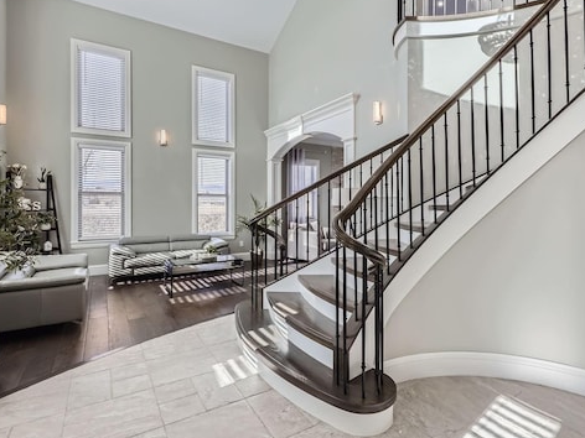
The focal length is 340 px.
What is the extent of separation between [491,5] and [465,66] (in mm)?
1041

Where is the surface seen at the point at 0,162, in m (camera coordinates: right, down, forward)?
(-4.14, -0.82, 5.28)

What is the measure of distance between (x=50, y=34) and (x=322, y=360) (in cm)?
666

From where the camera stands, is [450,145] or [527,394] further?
[450,145]

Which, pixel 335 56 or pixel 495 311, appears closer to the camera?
pixel 495 311

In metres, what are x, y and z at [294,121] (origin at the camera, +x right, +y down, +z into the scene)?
(0.06, -1.85, 6.42)

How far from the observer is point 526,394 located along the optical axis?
7.28 feet

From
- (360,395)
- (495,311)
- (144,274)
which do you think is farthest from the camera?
(144,274)

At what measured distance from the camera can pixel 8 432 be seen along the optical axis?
216cm

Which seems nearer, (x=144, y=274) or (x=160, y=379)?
(x=160, y=379)

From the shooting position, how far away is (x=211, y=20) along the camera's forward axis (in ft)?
21.6

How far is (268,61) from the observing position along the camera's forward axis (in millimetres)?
7568

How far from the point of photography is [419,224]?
303 cm

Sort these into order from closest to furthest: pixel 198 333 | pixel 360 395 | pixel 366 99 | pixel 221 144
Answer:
pixel 360 395, pixel 198 333, pixel 366 99, pixel 221 144

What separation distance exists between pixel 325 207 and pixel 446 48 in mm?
6202

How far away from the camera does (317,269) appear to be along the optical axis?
130 inches

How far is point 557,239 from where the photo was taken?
2167 mm

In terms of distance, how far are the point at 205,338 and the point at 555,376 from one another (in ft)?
9.50

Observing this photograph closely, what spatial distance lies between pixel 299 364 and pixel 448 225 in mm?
1403

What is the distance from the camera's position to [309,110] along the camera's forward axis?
6095 millimetres

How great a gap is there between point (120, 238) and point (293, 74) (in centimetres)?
436

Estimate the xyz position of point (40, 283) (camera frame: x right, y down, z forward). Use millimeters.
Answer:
(-2390, 612, 3543)

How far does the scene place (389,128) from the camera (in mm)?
4178
